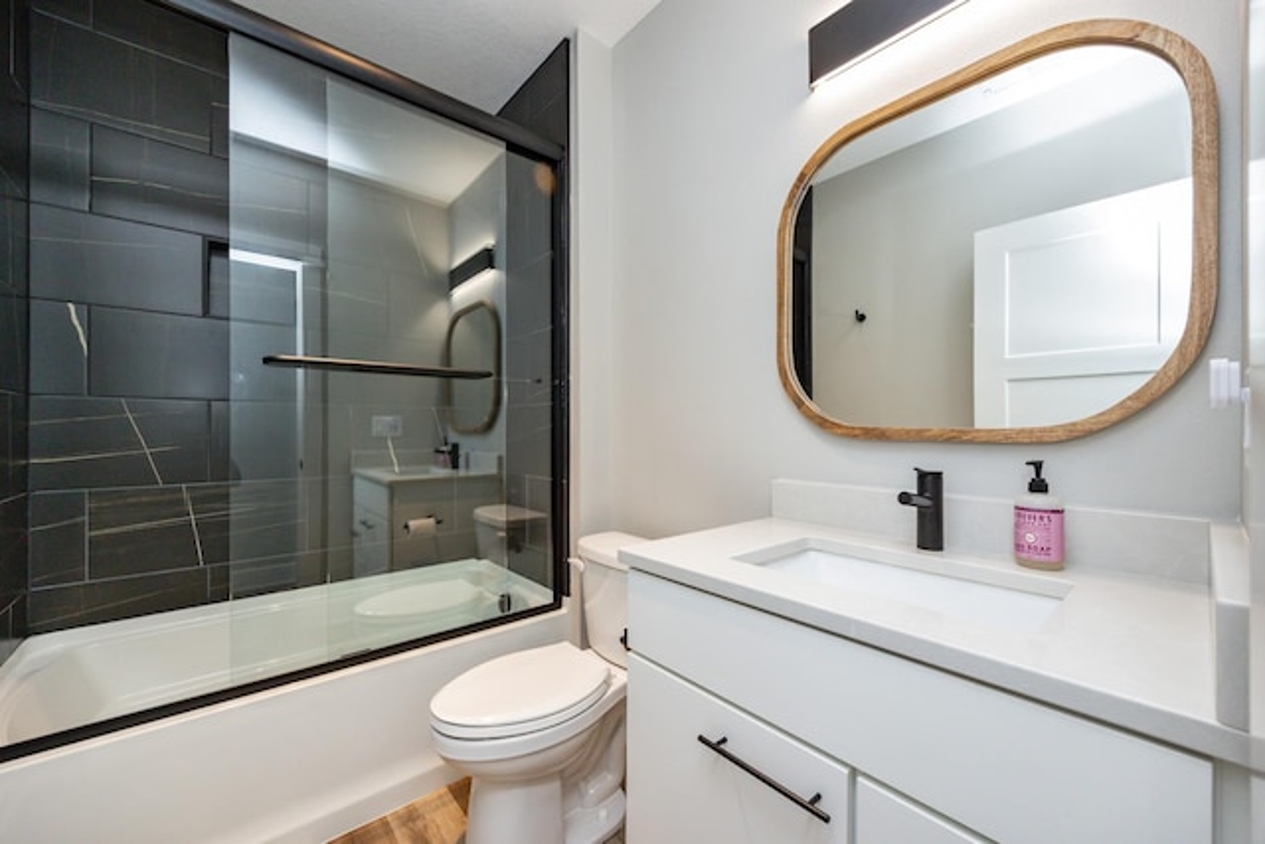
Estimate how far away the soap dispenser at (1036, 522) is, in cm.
85.1
